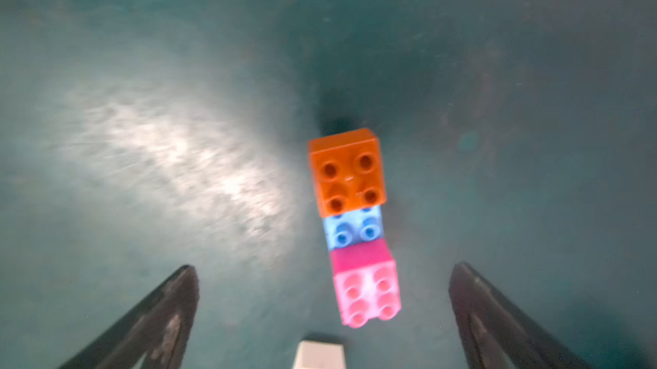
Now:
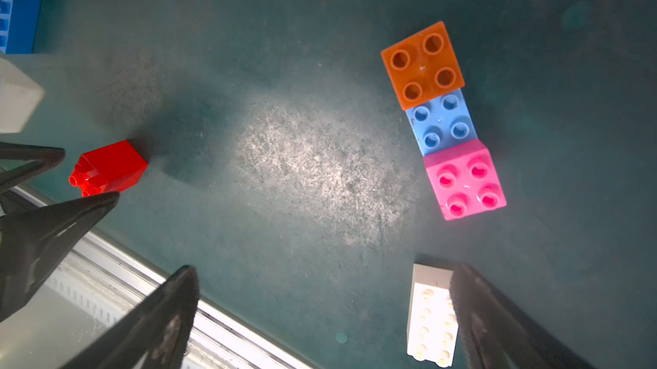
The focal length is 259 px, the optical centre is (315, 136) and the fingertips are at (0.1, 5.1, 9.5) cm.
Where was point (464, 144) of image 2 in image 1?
[371, 244]
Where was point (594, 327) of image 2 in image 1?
out of view
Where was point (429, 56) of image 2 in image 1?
[360, 173]
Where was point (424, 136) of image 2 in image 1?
[336, 233]
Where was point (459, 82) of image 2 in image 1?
[382, 199]
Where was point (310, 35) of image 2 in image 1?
[226, 87]
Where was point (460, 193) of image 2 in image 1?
[363, 301]
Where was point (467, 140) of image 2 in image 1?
[375, 240]
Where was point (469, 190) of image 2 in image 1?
[372, 300]
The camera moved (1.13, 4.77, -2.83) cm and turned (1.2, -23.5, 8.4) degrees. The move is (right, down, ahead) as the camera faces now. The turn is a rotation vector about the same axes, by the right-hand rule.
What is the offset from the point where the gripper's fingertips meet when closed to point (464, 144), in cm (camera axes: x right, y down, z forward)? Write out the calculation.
Match in image 1: (371, 244)
Lens distortion: small
Without the rotation = (371, 244) rotated by (-1.2, 23.5, -8.4) degrees = (523, 255)
Disparity in y = 255 − 144 = 111 px
Pixels from centre = 255 − 136 = 119 px
Depth = (focal length × move down − pixels from centre × move ahead) / disparity = (259 × 4.77 − 119 × (-2.83)) / 111 = (1235.43 − (-336.77)) / 111 = 1572.2 / 111 = 14.2 cm
Right of the camera = (x − centre x) × depth / focal length = (464 − 315) × 14.2 / 259 = 8.2 cm
Down from the camera = (y − centre y) × depth / focal length = (144 − 136) × 14.2 / 259 = 0.4 cm
From the fingertips = (right, down, depth) − fingertips = (8.2, 0.4, 14.2) − (0.1, 5.1, 9.5) = (8.1, -4.7, 4.7) cm
Is that point where the fingertips would close? no
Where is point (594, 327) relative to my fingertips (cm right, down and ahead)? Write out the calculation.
Match in image 1: out of view, so can't triangulate
Depth by eye ≈ 17.6 cm
Right of the camera ≈ 19.0 cm
Down from the camera ≈ 12.2 cm
From the fingertips = (right, down, depth) − fingertips = (19.0, 12.2, 17.6) − (0.1, 5.1, 9.5) = (18.9, 7.1, 8.1) cm
Is that point where the fingertips would close? no
